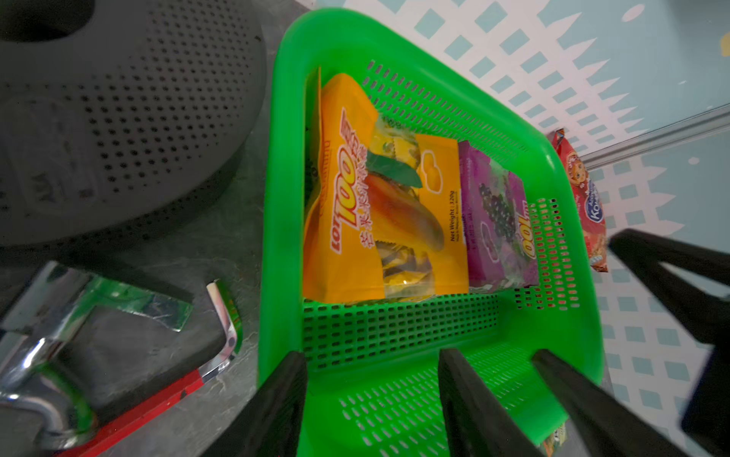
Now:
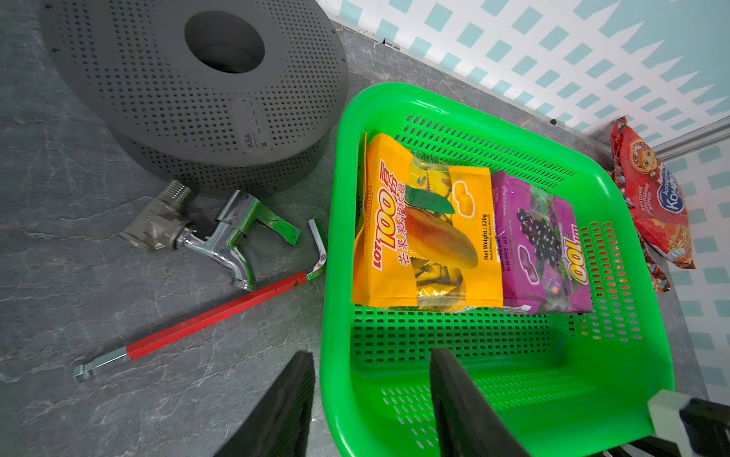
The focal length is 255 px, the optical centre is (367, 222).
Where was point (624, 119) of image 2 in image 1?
[562, 131]
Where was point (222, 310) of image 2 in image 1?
out of view
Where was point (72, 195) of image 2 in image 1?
out of view
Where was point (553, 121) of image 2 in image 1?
hidden
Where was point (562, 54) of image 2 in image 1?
[519, 60]
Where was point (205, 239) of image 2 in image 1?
out of view
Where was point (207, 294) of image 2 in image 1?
out of view
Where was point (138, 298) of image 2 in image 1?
out of view
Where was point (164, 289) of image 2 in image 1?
out of view
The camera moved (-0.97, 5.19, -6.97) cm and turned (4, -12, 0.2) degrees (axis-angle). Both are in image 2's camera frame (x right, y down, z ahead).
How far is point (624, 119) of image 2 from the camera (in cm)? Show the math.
Match in image 1: (562, 131)
Lens distortion: small
With the camera's turn undone = (562, 131) rotated by (-4, 12, -0.2) degrees = (657, 133)
Shift in x = 657 - 624 = 33 px
Pixels from centre = 657 - 367 = 290 px
Depth = (focal length * move right - pixels from centre * move ahead) / shift = (255 * (-0.97) - 290 * (-6.97)) / 33 = (-247.35 - (-2021.3)) / 33 = 1773.95 / 33 = 53.8 cm
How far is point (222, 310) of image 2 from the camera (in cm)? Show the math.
Match in image 1: out of view, so can't triangulate
Depth: about 20.0 cm
